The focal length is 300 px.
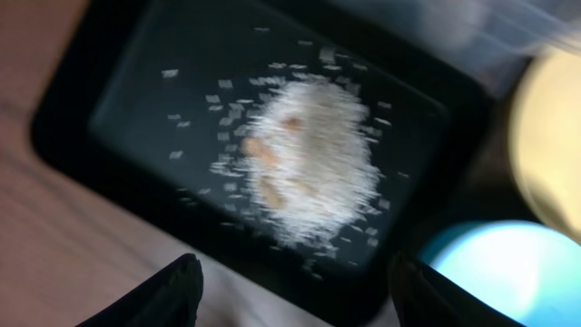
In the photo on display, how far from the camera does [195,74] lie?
0.23 meters

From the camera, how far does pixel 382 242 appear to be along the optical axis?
0.23 m

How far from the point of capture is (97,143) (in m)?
0.23

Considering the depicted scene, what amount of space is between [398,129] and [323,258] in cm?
11.6

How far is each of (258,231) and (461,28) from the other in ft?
0.63

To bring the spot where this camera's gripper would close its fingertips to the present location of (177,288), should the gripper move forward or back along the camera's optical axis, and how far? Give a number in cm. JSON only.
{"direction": "back", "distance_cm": 1.8}

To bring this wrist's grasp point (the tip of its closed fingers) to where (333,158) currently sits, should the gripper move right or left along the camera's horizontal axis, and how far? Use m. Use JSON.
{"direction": "right", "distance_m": 0.032}

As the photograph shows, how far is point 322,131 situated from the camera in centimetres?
22.2

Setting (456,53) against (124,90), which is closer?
(456,53)

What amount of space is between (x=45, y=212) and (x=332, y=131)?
9.56 inches

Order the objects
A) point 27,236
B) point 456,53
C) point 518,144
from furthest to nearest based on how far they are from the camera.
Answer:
point 27,236, point 518,144, point 456,53

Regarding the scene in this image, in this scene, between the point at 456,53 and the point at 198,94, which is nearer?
the point at 456,53

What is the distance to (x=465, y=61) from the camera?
0.647 feet

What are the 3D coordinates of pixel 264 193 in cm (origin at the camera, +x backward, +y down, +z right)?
(-22.8, 2.3, -2.2)

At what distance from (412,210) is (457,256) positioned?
0.05 metres

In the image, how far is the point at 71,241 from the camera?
24.1 centimetres

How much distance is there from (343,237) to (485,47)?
0.516 feet

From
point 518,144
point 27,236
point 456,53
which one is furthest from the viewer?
point 27,236

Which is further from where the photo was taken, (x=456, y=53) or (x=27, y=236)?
(x=27, y=236)

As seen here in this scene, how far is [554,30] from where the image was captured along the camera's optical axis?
0.13m

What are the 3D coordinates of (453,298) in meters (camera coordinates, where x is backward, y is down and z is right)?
(-0.062, 0.029, 0.034)

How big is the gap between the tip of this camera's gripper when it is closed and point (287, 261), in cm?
14.4

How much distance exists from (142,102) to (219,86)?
62 mm

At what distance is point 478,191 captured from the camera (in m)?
0.23

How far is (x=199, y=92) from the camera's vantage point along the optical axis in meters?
0.23

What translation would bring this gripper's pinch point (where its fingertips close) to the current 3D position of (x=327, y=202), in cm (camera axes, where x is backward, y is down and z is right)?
(-13.1, -0.5, 2.7)

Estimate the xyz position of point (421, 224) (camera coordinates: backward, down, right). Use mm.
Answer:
(-207, 43, 91)
